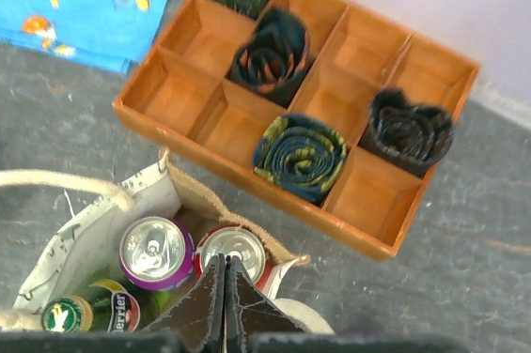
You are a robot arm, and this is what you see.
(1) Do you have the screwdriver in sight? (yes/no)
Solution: no
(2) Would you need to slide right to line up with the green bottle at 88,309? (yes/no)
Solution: no
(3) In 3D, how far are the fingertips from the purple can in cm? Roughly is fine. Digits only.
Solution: 16
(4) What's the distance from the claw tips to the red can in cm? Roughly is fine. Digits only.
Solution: 15
